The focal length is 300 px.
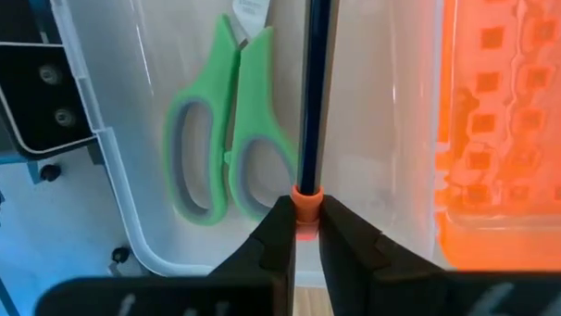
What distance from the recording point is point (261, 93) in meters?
0.130

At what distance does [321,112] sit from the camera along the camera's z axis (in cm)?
8.1

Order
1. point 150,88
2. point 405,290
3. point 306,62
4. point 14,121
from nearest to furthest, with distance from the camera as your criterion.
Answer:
point 405,290
point 306,62
point 14,121
point 150,88

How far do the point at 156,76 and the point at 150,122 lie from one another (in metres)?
0.023

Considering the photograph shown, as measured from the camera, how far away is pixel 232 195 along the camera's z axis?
0.488ft

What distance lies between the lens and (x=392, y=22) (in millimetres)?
121

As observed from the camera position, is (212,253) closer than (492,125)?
No

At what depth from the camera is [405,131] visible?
0.134 meters

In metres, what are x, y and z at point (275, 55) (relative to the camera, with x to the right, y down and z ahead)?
(-0.002, -0.045, 0.132)

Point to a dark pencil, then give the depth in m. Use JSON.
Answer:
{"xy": [315, 94], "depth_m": 0.078}

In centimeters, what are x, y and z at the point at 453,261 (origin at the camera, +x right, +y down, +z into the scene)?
(8.6, 5.1, 14.9)

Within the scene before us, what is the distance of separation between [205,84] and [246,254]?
0.092 meters

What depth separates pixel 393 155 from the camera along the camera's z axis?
13.8cm

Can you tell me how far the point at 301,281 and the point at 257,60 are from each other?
0.110 m

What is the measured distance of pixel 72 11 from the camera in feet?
0.386

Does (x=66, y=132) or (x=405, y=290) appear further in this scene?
(x=66, y=132)

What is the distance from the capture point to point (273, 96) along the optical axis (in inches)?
5.42

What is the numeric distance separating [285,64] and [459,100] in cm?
7.5
